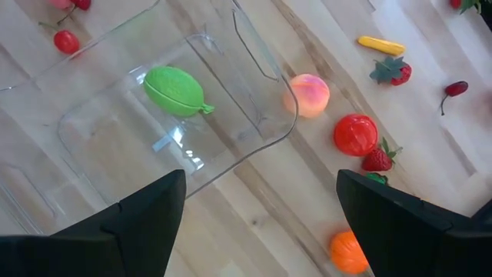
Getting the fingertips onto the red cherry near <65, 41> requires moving 21.5 cm to the left, 5.9 cm up and 20.8 cm forward.
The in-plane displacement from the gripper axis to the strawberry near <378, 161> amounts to 16.2 cm to the right and 8.7 cm down.
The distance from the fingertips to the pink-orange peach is 20.9 cm.
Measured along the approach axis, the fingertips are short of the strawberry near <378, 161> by 19.6 cm.
